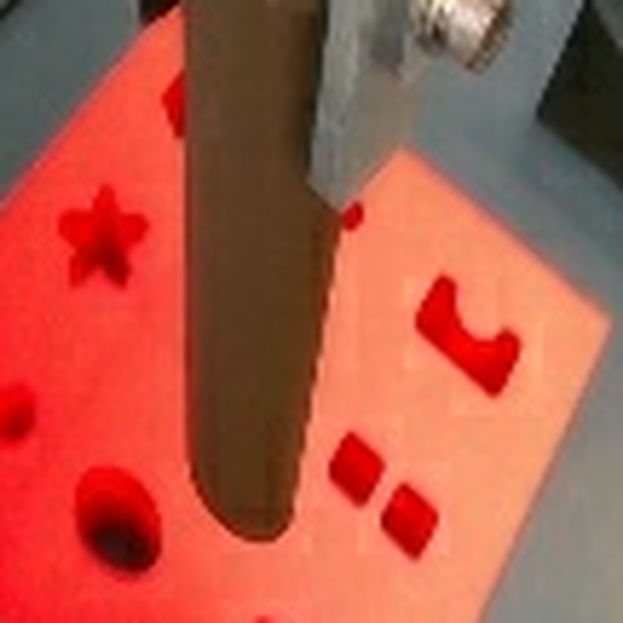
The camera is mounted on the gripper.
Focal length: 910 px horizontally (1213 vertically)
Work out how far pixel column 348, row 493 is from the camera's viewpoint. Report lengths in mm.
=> 391 millimeters
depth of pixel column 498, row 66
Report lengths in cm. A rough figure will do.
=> 51 centimeters
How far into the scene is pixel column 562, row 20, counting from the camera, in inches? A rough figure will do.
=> 21 inches
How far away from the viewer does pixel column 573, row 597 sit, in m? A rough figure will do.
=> 0.41 meters
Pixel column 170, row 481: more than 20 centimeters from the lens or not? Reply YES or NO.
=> YES
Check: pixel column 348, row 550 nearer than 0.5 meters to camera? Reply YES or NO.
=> YES
